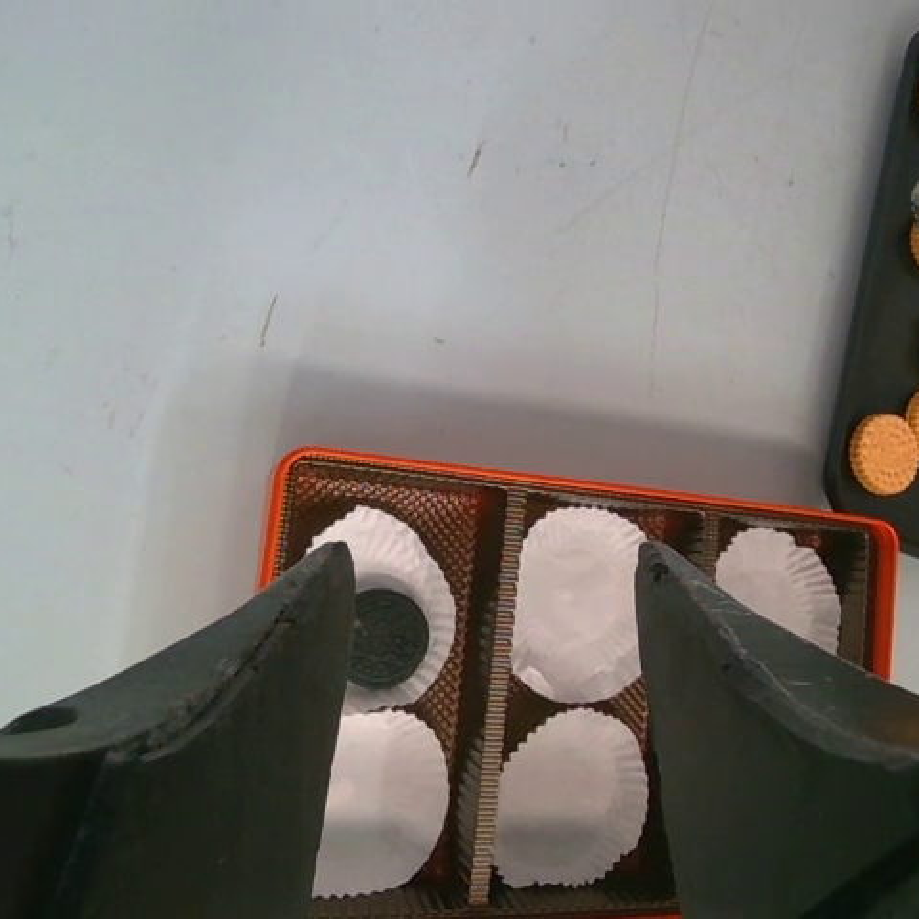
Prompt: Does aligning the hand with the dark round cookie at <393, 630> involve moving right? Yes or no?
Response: no

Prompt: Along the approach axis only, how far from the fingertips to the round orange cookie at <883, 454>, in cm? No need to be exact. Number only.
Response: 23

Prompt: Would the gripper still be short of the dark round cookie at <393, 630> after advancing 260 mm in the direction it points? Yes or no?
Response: no

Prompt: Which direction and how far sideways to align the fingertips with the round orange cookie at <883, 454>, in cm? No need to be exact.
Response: right by 23

